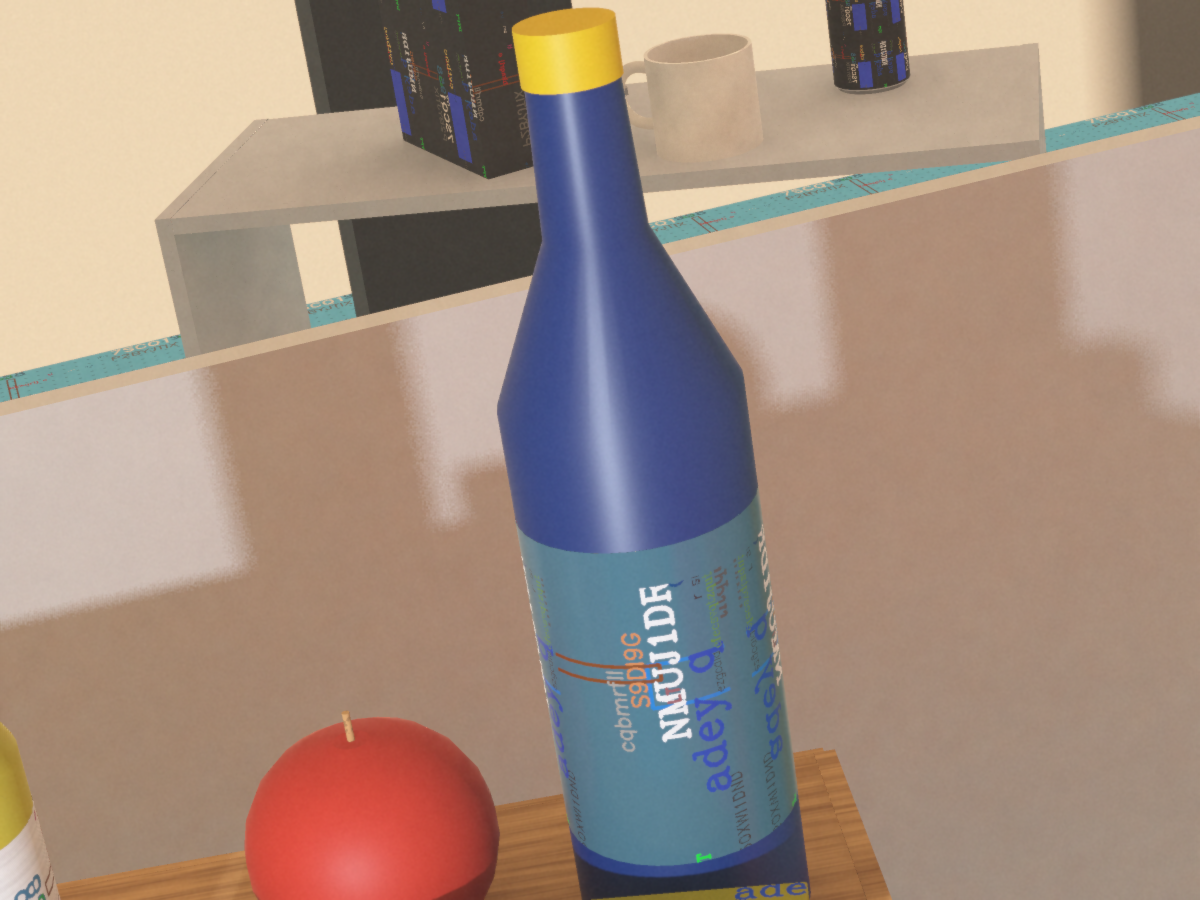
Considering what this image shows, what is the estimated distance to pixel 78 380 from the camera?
5185mm

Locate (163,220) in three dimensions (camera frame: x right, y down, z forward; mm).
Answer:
(-367, -193, 2030)

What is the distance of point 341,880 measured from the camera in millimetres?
758

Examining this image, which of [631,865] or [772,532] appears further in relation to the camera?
[772,532]

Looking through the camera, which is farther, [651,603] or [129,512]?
[129,512]

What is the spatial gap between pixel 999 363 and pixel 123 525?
49.5 centimetres

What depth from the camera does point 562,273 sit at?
0.70 meters

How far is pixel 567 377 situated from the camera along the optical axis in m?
0.70

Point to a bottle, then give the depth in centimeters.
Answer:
[639,516], 70.9 centimeters

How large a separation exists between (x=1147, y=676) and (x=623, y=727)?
803mm

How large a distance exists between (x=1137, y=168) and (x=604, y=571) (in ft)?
2.37

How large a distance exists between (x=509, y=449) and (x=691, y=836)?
13.6cm

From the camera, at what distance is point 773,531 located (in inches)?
53.46

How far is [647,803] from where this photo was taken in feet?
2.46

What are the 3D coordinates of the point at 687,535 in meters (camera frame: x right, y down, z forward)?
(0.026, 0.025, 0.715)

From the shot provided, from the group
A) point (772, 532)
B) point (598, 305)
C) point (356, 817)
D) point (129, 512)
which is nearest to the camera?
point (598, 305)

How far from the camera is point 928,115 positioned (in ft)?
6.52

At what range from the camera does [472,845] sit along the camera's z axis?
0.78m
